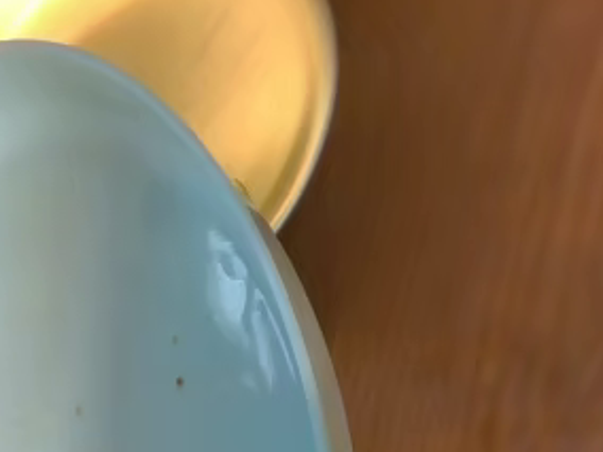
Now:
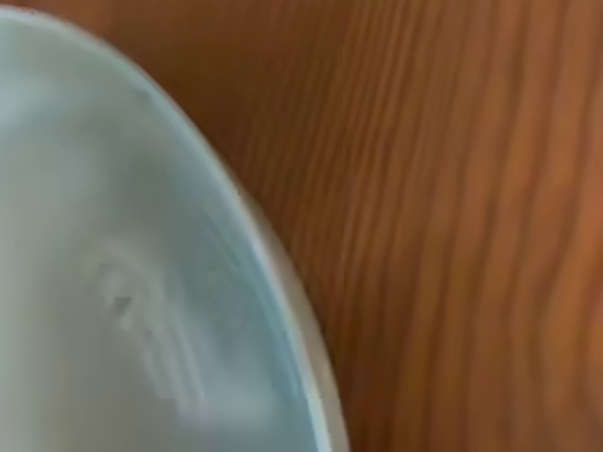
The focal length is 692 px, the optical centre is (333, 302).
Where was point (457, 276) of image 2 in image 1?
out of view
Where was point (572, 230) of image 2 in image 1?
out of view
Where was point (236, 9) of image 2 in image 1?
out of view
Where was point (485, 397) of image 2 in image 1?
out of view
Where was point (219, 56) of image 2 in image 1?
out of view
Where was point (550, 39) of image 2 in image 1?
out of view
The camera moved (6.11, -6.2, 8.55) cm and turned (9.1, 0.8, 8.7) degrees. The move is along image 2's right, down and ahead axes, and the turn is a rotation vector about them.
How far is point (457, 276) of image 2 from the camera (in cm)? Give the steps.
Match in image 1: out of view, so can't triangulate
Depth by eye ≈ 17.8 cm
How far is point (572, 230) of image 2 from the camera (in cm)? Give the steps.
Match in image 1: out of view, so can't triangulate
Depth by eye ≈ 17.2 cm
